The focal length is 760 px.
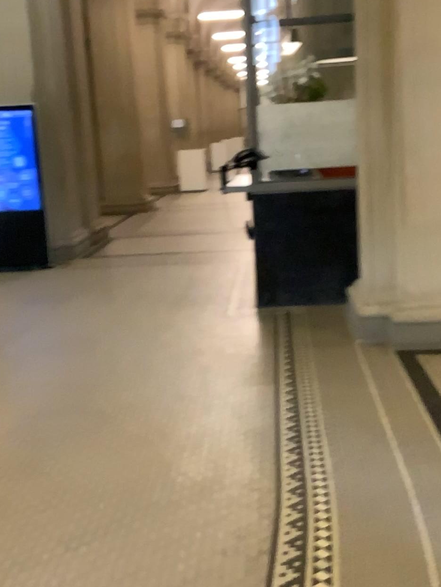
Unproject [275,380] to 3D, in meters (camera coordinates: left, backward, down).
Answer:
(-0.30, -4.21, 0.48)

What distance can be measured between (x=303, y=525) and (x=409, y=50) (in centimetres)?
297

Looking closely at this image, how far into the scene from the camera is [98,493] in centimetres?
304

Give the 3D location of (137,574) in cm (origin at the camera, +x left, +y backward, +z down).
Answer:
(27, -249, 91)

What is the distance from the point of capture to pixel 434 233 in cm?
467

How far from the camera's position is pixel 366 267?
191 inches

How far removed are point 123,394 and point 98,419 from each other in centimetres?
35

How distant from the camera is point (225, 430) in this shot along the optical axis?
3591 mm

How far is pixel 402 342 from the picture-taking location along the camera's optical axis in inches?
186

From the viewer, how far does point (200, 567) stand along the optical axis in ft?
8.22

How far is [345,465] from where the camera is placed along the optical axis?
316cm

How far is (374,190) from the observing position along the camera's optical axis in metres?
4.78

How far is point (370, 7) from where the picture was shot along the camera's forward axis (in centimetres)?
455

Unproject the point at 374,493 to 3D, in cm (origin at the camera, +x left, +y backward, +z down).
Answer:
(-59, -292, 76)
